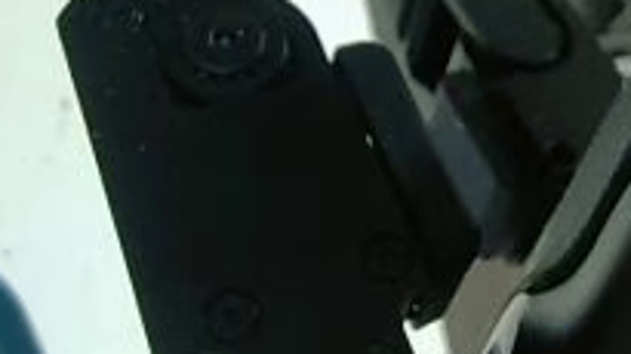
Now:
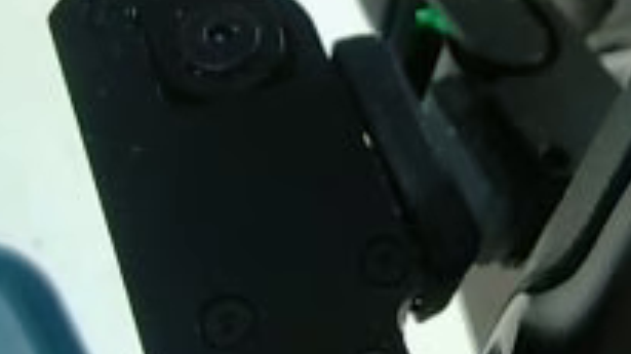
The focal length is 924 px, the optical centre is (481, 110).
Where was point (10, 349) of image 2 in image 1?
out of view
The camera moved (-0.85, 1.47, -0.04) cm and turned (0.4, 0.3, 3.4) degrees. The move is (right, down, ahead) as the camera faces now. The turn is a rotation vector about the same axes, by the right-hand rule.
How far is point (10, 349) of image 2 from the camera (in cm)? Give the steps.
In image 1: out of view, so can't triangulate
Depth ~ 27.3 cm
